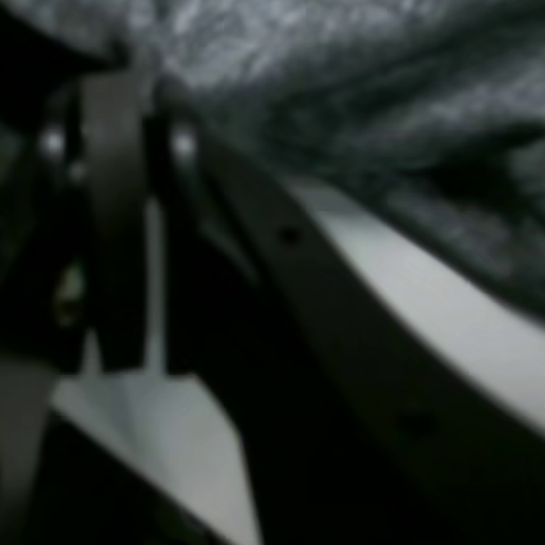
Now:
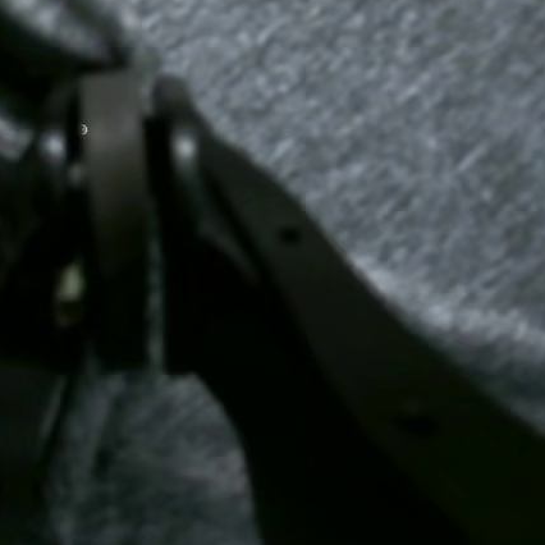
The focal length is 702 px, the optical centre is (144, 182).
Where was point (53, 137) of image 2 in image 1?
on the gripper
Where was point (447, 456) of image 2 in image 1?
on the gripper
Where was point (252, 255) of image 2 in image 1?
on the gripper
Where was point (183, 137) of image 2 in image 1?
on the gripper
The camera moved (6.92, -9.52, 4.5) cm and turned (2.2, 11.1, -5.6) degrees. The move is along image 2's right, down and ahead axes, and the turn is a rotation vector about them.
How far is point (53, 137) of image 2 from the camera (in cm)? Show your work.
Same point in image 1: it moves with the camera, so can't triangulate
Depth by eye ≈ 10.1 cm
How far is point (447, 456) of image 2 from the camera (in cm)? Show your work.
Same point in image 1: it moves with the camera, so can't triangulate
Depth by eye ≈ 5.4 cm
